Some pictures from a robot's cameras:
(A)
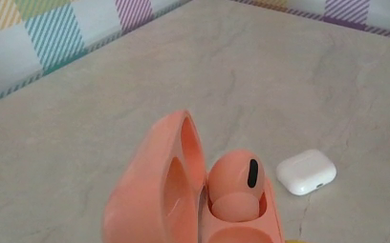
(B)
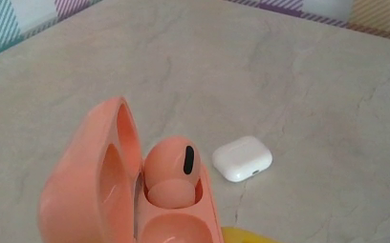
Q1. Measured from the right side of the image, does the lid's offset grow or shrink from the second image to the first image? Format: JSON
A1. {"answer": "shrink"}

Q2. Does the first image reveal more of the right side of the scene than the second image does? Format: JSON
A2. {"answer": "no"}

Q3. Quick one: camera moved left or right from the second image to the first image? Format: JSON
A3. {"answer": "left"}

